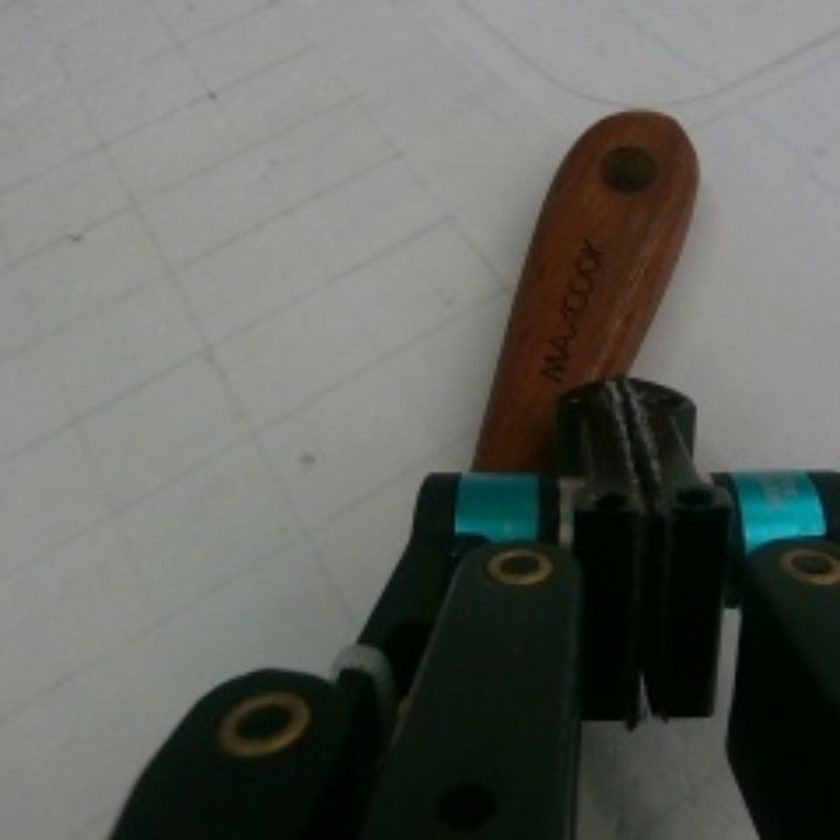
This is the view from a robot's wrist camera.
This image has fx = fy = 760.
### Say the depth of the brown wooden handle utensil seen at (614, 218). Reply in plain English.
In camera coordinates, the brown wooden handle utensil seen at (614, 218) has a depth of 0.112 m.

